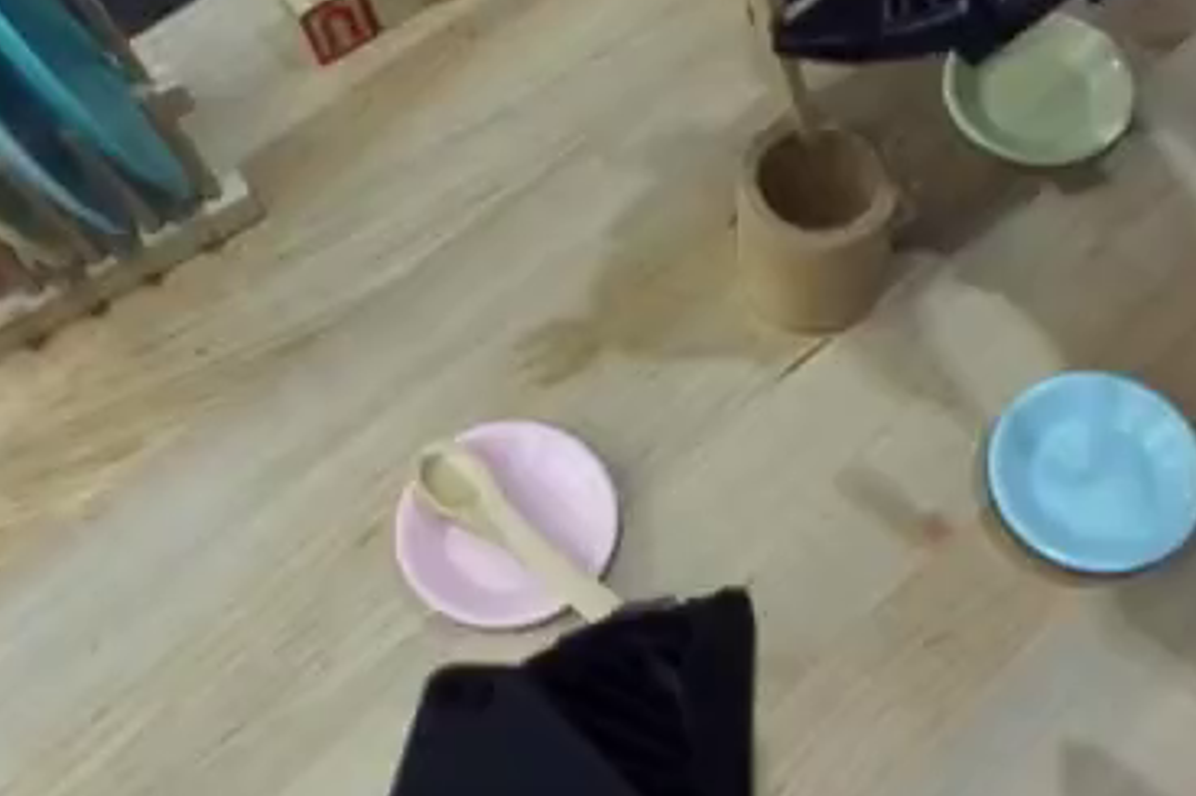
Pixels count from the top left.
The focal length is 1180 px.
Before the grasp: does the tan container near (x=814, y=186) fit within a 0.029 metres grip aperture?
no
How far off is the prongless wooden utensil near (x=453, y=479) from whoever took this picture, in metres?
~0.424 metres
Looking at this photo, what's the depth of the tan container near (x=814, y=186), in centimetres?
~44.1 centimetres
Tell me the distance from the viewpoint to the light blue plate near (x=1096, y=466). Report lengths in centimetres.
~43.7 centimetres
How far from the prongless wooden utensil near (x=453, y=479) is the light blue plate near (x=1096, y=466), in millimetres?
~235 millimetres
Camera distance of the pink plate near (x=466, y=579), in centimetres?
~41.9 centimetres
